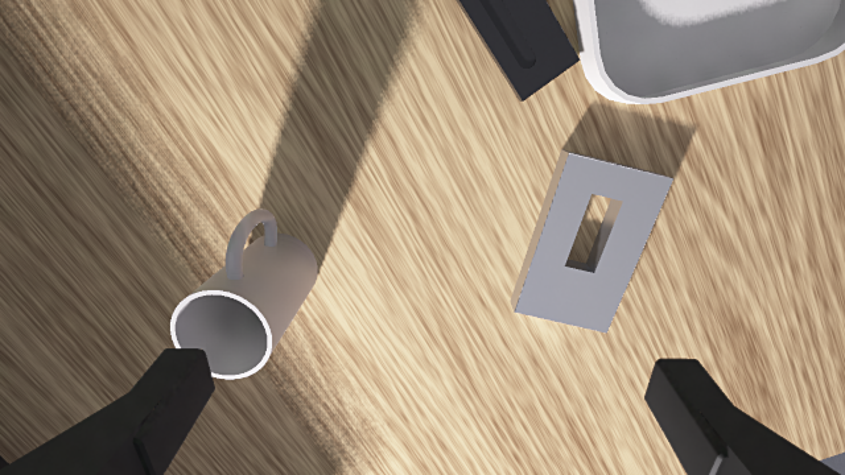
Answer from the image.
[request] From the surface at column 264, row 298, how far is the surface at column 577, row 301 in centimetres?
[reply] 24.8
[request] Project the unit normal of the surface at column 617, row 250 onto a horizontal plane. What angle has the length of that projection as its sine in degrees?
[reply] 0
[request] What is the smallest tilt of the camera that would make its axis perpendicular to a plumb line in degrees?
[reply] 71
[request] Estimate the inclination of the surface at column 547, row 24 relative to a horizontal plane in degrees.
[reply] 0
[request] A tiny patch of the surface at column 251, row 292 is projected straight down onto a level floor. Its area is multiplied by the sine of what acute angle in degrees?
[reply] 0
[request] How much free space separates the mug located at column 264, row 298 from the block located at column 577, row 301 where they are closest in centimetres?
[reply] 17.4
